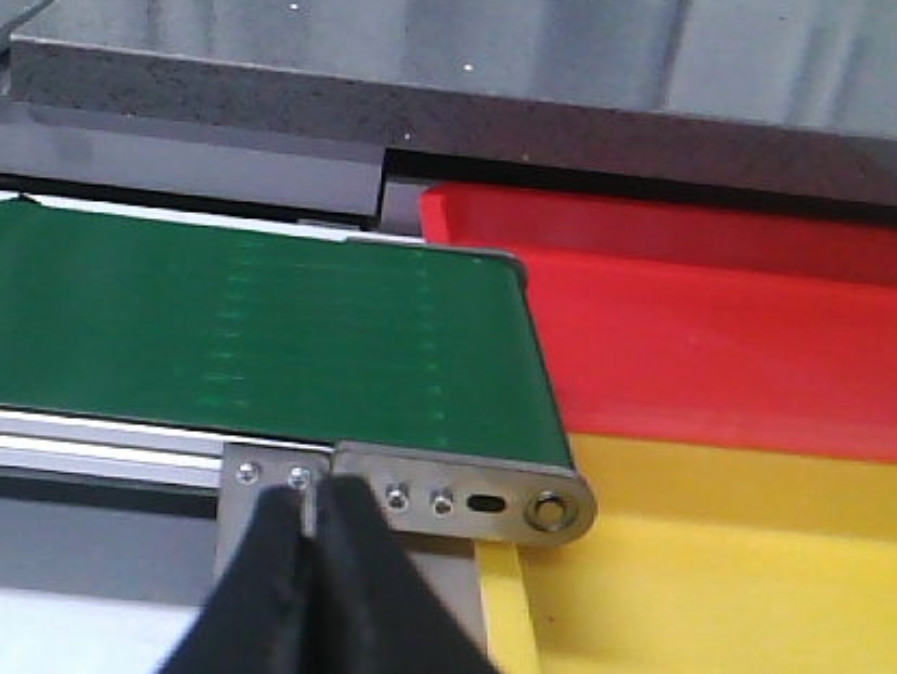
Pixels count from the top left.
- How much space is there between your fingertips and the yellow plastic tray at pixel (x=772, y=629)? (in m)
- 0.307 m
